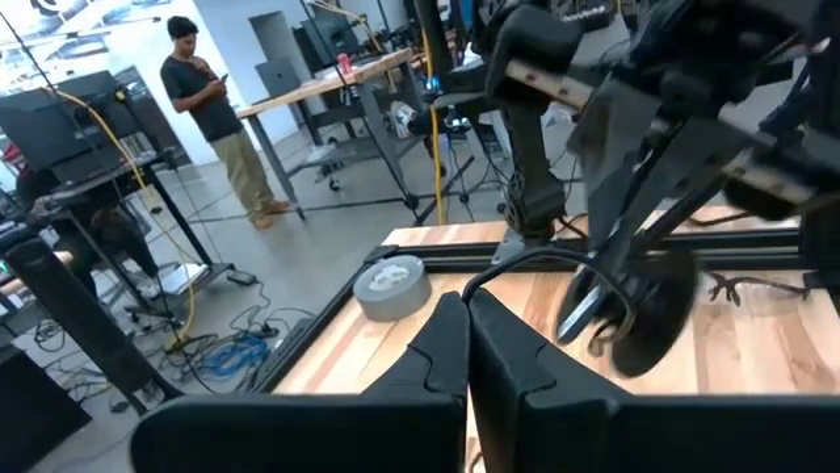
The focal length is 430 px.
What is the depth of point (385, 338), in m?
0.708
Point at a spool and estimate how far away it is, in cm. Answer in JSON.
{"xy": [391, 288], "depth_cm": 74.4}
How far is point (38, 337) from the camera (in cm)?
216.8
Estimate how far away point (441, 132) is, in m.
1.188
